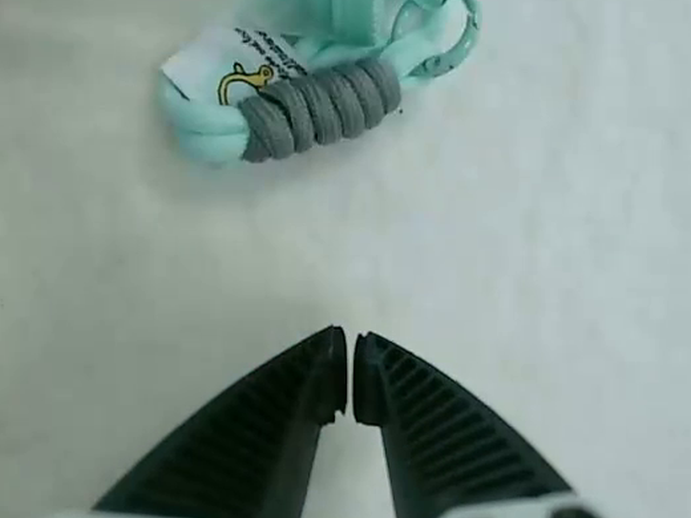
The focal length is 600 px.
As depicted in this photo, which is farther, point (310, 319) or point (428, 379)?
point (310, 319)

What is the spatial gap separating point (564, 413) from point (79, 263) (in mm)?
155

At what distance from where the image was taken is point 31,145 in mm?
181

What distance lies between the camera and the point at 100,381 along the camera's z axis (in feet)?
0.580

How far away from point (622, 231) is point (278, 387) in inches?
5.33

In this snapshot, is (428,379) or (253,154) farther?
(253,154)

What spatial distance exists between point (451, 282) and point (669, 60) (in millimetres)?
111

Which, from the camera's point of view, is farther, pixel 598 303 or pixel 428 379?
pixel 598 303

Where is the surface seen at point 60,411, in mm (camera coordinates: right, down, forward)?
(-80, 43, 175)

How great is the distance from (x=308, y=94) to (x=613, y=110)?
0.352 ft

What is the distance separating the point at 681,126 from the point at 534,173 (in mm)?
55

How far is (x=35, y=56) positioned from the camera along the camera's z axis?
0.181m

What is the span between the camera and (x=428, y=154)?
193 mm

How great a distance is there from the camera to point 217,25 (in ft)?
0.589

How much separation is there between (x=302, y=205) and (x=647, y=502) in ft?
0.472

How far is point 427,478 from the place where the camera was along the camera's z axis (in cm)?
9.1

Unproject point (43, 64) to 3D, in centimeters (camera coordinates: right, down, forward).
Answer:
(-8.8, -5.7, 18.2)

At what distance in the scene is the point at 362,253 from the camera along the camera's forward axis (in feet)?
0.615

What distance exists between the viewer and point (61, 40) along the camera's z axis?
0.593 feet

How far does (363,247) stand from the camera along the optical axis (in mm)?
188

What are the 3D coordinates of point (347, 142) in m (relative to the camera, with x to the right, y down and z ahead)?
(0.001, -0.037, 0.193)
